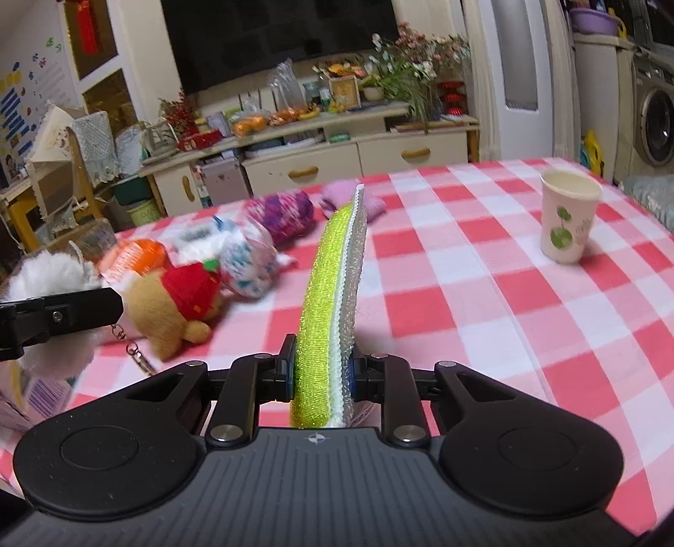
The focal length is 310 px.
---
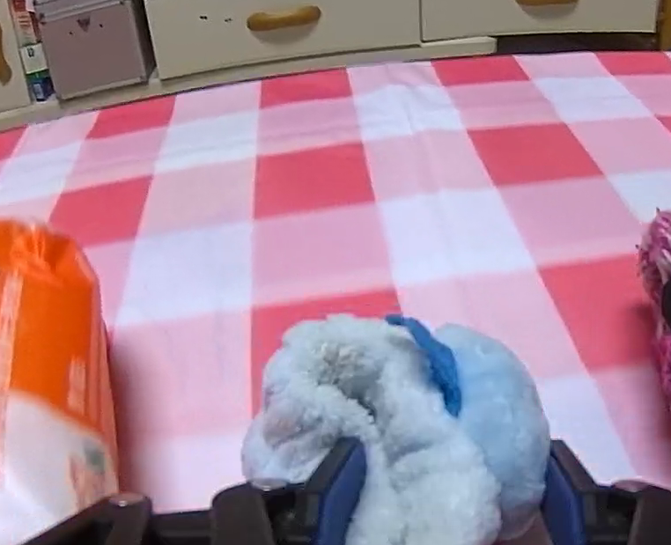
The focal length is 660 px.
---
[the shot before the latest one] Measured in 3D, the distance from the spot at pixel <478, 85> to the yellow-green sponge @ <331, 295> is 4.9 ft.
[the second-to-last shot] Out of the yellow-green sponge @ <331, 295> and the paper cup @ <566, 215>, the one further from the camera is the paper cup.
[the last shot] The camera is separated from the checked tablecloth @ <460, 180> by 0.9 ft.
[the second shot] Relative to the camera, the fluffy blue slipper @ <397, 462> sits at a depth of 0.4 ft.
